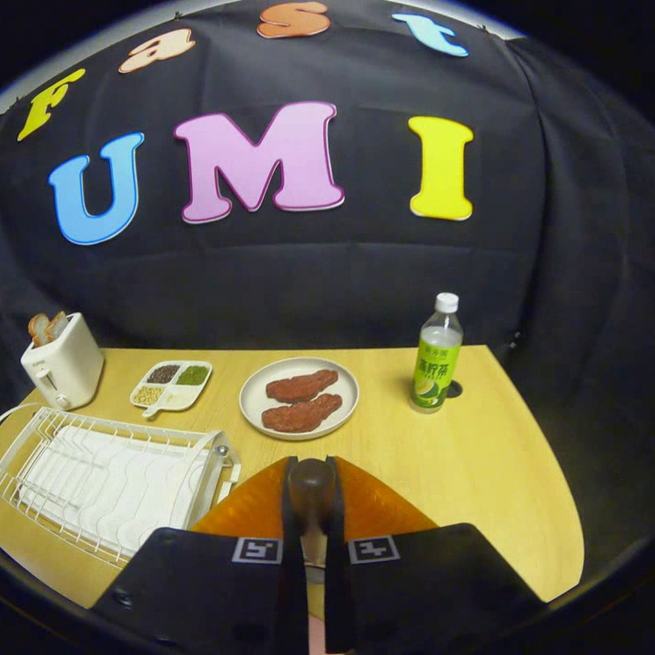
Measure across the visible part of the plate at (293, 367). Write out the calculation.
Physical size ≈ 18.7 cm
Edge pixels: (239, 398), (357, 398)
Size in pixels = 357 − 239 = 118 px
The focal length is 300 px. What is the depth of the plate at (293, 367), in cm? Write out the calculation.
Distance from the camera = focal length × physical size / size in pixels = 300 × 18.7 / 118 = 47.5 cm
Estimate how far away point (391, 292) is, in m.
0.63
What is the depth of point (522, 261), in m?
0.61
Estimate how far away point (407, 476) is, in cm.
32.2
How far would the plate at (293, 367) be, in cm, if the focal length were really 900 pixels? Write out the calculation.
Distance from the camera = focal length × physical size / size in pixels = 900 × 18.7 / 118 = 142.6 cm
